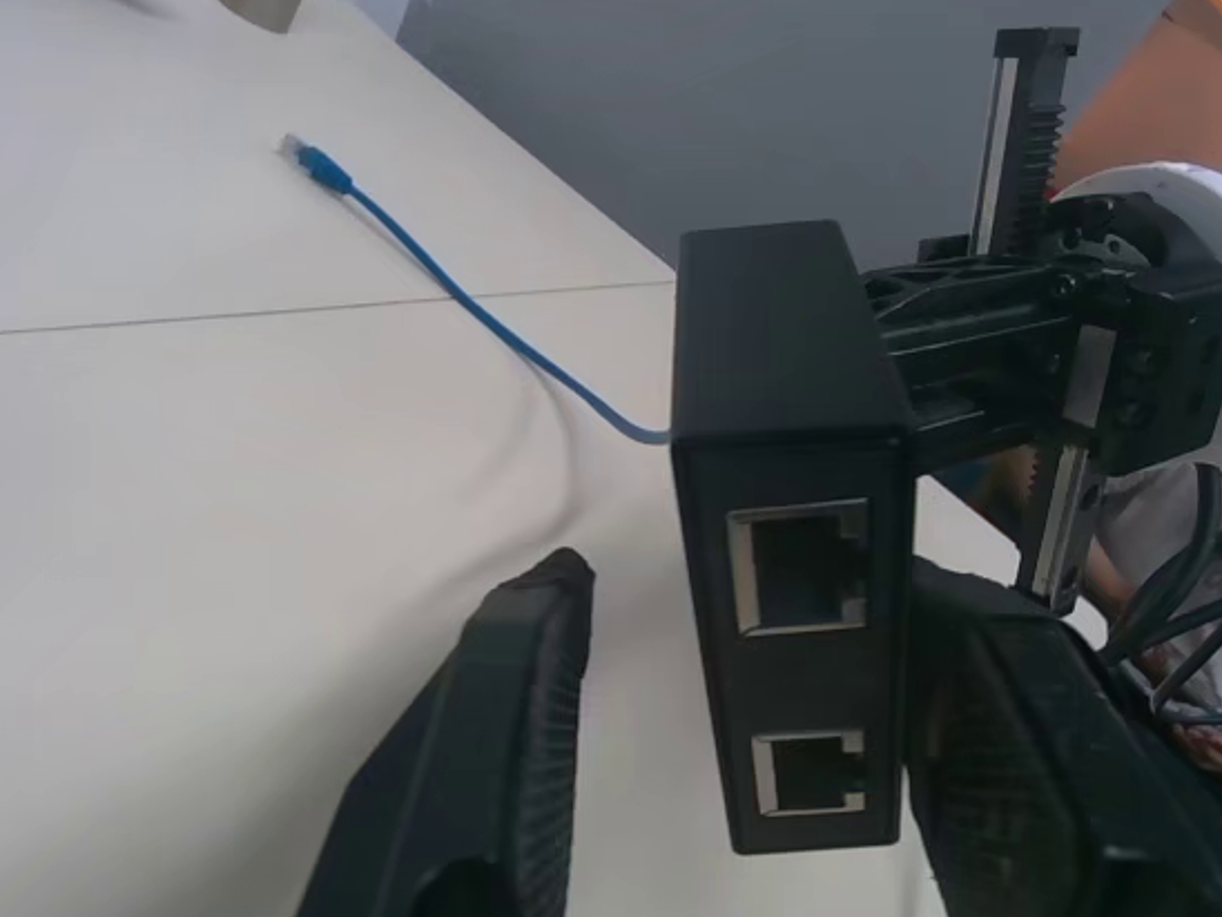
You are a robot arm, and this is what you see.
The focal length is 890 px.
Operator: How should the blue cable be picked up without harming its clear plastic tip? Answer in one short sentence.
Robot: Grip it gently by the blue sleeve just behind the clear tip, without squeezing the tip or bending the cable sharply.
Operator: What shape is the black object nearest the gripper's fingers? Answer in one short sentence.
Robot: It is a rectangular box.
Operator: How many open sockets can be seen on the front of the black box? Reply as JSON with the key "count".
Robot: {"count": 2}
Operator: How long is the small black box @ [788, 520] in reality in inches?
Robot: 3 inches
